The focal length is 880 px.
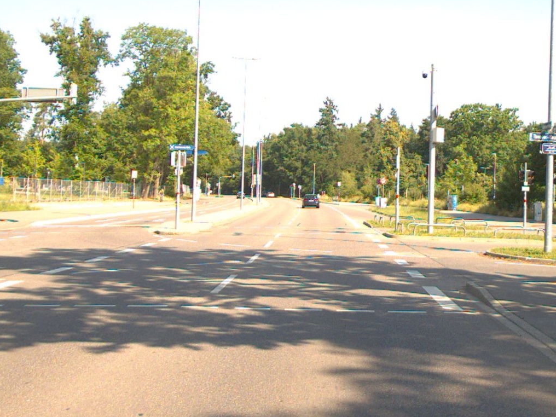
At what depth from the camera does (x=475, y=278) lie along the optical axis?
16555mm

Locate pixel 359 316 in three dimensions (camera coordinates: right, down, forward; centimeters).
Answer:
(104, 131, 1124)

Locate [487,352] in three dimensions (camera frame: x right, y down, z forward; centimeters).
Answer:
(205, 135, 856)

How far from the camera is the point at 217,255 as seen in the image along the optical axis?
71.8ft

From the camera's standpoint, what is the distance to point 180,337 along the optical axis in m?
9.46

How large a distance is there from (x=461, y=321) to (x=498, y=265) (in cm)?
991

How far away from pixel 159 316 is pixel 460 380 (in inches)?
184

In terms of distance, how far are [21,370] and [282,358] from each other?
7.48ft

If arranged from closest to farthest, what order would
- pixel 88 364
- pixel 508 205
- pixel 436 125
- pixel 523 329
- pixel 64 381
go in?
pixel 64 381
pixel 88 364
pixel 523 329
pixel 436 125
pixel 508 205

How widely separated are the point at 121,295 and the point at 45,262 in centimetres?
740

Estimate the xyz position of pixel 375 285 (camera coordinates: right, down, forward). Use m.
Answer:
(1.67, 1.26, 14.98)

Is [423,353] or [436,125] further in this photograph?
[436,125]

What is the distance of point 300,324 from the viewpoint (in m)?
10.5

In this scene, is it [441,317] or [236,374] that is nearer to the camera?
[236,374]

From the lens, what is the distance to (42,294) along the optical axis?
44.1 feet

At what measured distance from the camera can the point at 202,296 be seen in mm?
13139

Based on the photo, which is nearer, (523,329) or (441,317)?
(523,329)

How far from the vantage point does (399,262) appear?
19912 mm

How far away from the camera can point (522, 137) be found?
23047 mm

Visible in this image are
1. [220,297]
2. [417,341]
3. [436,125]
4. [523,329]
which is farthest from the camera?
[436,125]

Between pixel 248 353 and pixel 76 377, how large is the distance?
1786mm

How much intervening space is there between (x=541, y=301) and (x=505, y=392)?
19.4ft

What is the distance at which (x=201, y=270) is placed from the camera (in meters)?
17.8
